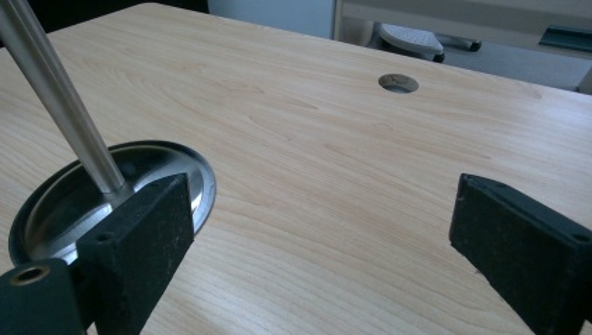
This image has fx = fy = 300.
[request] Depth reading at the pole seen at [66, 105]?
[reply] around 17.3 centimeters
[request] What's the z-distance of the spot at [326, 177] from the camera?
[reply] around 26.1 centimeters
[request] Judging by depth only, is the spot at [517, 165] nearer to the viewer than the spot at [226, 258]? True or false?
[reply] false
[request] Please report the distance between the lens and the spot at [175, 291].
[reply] around 19.0 centimeters
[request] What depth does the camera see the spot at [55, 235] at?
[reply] around 21.8 centimeters
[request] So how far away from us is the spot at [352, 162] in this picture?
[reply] around 27.5 centimeters
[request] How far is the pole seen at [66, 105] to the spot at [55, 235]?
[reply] around 10.5 centimeters
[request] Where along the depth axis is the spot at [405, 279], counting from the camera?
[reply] around 19.6 centimeters
